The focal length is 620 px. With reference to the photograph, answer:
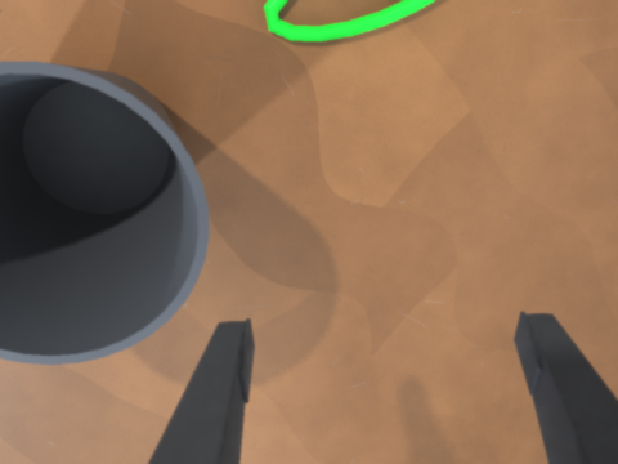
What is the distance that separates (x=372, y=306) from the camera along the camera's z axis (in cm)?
29.7

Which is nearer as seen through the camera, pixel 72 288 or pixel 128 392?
pixel 72 288

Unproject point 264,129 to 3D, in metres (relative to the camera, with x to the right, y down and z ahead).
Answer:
(-0.018, -0.042, 0.259)

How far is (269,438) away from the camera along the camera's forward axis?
316 mm

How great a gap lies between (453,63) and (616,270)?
141mm

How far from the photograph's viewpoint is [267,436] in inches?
12.42

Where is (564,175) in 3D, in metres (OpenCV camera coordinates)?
(0.120, -0.026, 0.288)

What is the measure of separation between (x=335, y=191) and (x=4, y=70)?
0.486ft

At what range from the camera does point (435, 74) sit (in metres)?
0.261

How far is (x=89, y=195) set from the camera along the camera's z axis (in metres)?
0.255

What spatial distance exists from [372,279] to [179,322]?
0.297ft

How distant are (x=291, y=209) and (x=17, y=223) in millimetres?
107

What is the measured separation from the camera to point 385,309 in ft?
0.982

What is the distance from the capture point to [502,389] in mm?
328

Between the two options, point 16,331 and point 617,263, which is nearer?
point 16,331

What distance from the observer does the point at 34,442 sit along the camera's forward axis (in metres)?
0.296
